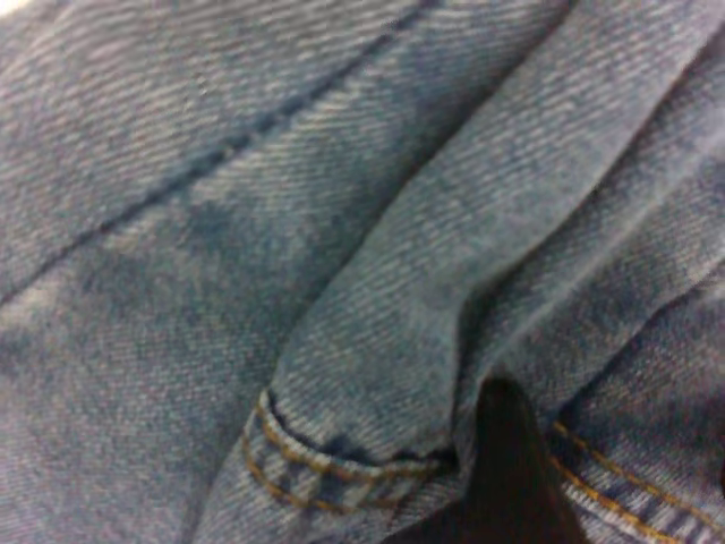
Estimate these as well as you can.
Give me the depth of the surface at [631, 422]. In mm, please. Around 104 millimetres.
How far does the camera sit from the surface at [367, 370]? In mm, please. Roughly 89 millimetres from the viewpoint.
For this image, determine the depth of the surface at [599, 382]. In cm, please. 10.4 centimetres, roughly.
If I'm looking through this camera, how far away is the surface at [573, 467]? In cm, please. Estimated at 10.6 centimetres.
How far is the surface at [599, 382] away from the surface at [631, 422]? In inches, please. Estimated: 0.3 inches.
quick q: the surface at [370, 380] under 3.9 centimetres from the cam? no
